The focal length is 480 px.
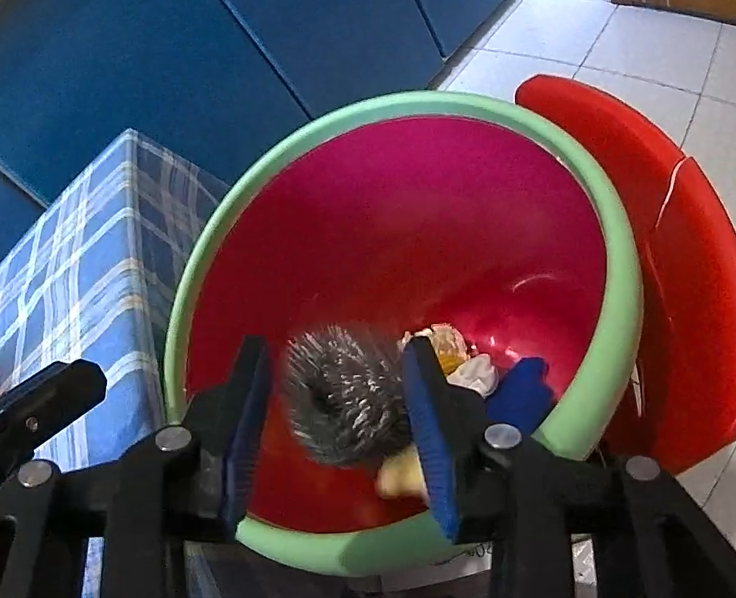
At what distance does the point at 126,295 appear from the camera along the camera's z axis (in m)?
0.265

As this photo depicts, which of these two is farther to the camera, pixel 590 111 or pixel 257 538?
pixel 590 111

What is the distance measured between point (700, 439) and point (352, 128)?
264 millimetres

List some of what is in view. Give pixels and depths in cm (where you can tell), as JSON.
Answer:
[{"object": "red chair", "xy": [694, 274], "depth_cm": 19.6}, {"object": "steel wool ball", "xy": [343, 395]}]

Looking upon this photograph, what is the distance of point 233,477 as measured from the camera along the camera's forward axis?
7.7 cm

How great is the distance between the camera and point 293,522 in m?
0.184

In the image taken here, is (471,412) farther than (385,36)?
No

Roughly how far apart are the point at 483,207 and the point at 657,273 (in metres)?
0.120

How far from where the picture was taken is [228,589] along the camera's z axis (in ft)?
0.549

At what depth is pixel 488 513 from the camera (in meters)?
0.071

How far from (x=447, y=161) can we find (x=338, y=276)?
0.123m

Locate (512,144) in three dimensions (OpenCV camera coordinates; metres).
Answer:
(0.076, -0.078, 0.229)

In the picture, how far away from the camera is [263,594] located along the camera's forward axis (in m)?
0.186

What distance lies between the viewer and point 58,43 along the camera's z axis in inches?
20.57

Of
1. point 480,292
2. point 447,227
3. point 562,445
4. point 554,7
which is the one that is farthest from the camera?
point 554,7

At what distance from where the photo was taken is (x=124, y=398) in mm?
220

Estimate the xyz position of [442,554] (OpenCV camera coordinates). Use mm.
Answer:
(24, 81, 132)

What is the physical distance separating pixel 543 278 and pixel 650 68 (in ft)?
2.716
